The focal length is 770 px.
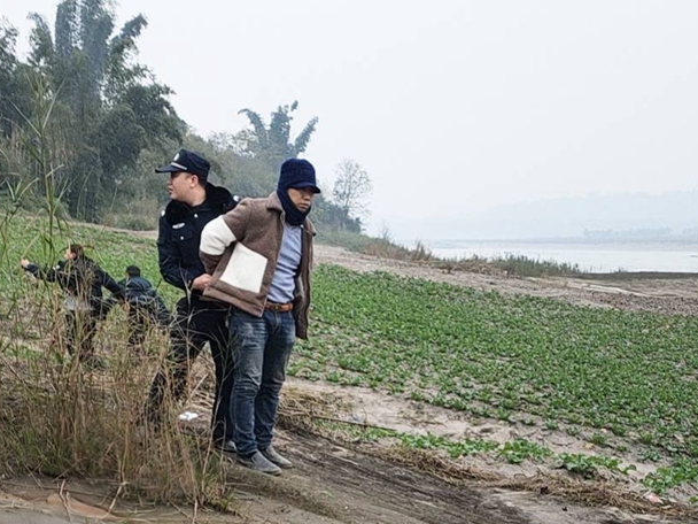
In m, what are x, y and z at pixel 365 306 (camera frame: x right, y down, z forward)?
(0.33, 0.88, 15.29)

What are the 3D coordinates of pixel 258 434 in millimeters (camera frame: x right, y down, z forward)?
(-470, 901, 4028)

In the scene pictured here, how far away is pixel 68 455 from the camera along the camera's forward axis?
3.01 m

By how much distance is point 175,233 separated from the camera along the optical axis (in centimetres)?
401

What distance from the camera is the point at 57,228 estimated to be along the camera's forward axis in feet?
10.6

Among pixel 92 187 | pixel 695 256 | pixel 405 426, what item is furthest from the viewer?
pixel 695 256

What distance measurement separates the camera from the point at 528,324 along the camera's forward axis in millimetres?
16092

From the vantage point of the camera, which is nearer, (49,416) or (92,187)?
(49,416)

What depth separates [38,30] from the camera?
28.0 meters

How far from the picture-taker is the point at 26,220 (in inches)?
134

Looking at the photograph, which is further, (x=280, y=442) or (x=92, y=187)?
(x=92, y=187)

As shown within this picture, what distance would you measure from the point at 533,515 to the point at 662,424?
4.74 m

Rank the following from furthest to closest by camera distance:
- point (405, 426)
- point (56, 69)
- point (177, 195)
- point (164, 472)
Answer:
point (56, 69), point (405, 426), point (177, 195), point (164, 472)

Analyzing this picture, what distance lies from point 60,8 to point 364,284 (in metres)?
22.2

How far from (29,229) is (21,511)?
1248 millimetres

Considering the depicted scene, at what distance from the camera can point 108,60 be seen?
29.7 m

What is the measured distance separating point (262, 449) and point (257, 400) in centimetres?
25

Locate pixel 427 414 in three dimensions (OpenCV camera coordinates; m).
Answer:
(0.81, 1.57, 7.95)

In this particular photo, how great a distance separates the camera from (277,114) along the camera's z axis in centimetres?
6887

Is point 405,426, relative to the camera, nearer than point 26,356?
No

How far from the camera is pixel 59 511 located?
2.72 m

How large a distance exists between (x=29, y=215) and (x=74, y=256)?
0.88 ft

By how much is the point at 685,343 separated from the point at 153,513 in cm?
1438
